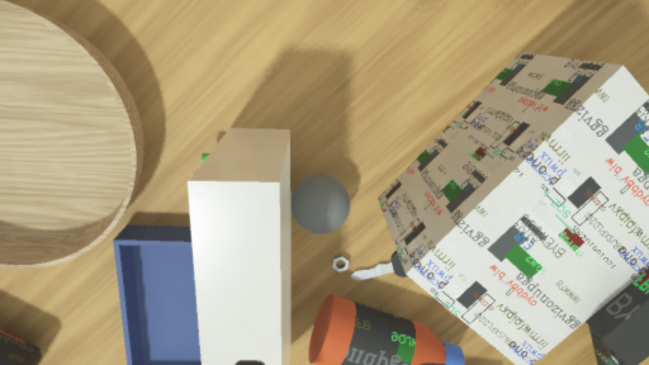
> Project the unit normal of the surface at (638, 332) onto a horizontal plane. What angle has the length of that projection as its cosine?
78 deg
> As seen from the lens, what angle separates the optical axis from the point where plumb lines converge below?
18 deg
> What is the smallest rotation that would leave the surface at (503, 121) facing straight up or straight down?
90 deg
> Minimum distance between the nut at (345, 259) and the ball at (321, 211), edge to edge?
2.7 cm
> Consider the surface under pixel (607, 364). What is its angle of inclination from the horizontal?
90 deg
